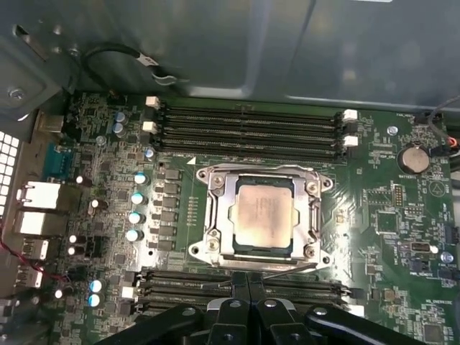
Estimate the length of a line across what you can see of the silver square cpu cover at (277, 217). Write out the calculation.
True size: about 8.2 cm
Endpoints: (205, 215), (319, 219)
Apparent size = sqrt((319 - 205)^2 + (219 - 215)^2) = 114 px
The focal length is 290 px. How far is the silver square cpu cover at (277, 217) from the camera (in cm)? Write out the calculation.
Depth = focal length * true size / apparent size = 290 * 8.2 / 114 = 20.9 cm
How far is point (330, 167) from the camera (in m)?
0.218
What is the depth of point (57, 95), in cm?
21.5
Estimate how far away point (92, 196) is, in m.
0.213
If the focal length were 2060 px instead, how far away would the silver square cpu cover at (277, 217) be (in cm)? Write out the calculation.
Depth = focal length * true size / apparent size = 2060 * 8.2 / 114 = 148.2 cm
